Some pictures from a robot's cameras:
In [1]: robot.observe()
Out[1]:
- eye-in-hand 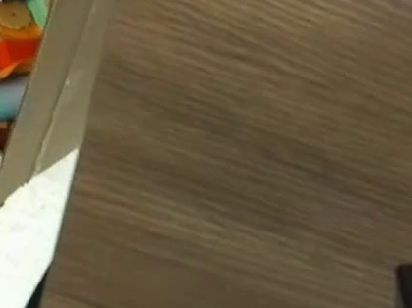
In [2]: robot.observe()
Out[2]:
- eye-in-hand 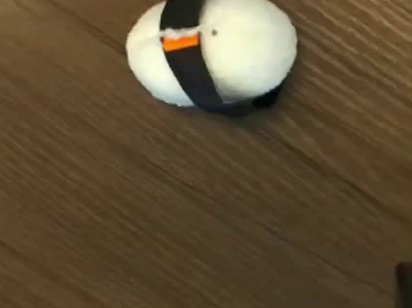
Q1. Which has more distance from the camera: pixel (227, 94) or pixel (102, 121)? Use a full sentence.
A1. Of pixel (102, 121) and pixel (227, 94), the camera is farther from pixel (102, 121).

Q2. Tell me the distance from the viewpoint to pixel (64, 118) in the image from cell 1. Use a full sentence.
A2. The range from the camera to pixel (64, 118) in the image from cell 1 is 0.939 metres.

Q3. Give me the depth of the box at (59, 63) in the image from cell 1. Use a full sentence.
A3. The distance from the camera to the box at (59, 63) in the image from cell 1 is 0.837 metres.

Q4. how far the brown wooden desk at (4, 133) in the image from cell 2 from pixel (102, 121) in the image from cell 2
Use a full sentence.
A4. The direct distance between the brown wooden desk at (4, 133) in the image from cell 2 and pixel (102, 121) in the image from cell 2 works out to 0.042 metres.

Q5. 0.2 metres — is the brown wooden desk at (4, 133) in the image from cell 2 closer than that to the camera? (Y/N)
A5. N

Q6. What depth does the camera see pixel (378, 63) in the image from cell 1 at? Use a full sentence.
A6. From where the picture was taken, pixel (378, 63) in the image from cell 1 is about 0.250 metres away.

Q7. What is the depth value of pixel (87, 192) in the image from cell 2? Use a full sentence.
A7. In camera coordinates, pixel (87, 192) in the image from cell 2 has a depth of 0.300 metres.

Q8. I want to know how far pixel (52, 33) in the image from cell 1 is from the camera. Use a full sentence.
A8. In camera coordinates, pixel (52, 33) in the image from cell 1 has a depth of 0.776 metres.

